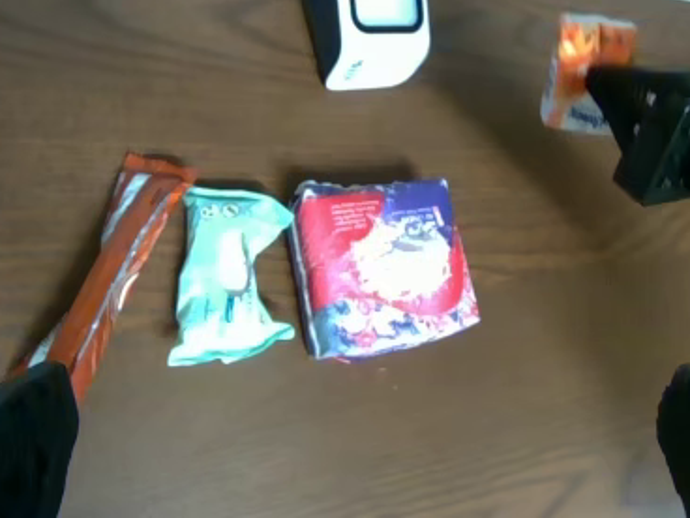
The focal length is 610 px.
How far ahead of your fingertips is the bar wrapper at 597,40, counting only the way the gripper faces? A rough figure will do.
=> Approx. 32 cm.
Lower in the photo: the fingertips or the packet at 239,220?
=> The fingertips.
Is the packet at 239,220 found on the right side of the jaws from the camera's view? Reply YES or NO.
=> NO.
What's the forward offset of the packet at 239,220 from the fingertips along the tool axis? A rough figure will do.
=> Approx. 29 cm.
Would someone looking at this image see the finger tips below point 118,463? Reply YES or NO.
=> NO.
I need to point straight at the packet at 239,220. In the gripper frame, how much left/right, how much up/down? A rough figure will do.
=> 9 cm to the left and 14 cm down.
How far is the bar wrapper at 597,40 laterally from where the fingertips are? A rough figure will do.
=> 15 cm to the right.
